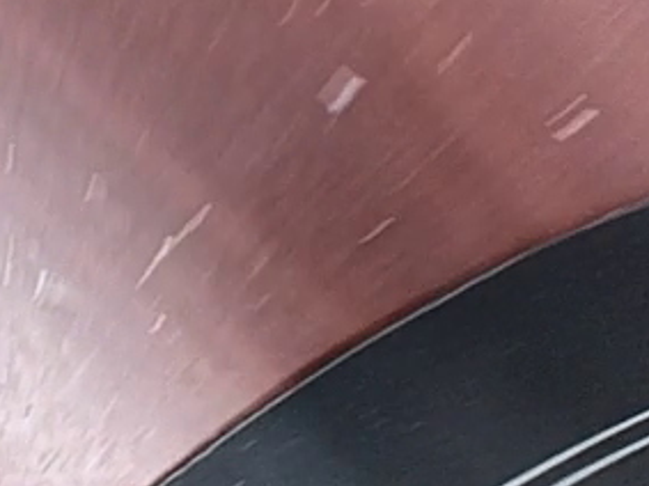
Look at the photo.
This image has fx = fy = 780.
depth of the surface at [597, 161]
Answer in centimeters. around 15.1 centimeters
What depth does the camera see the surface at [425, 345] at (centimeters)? around 15.2 centimeters
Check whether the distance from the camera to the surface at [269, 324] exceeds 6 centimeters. yes
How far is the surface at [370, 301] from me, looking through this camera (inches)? around 6.0 inches
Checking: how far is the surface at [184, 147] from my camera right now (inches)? around 5.6 inches
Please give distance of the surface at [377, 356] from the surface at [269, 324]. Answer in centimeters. around 2.2 centimeters
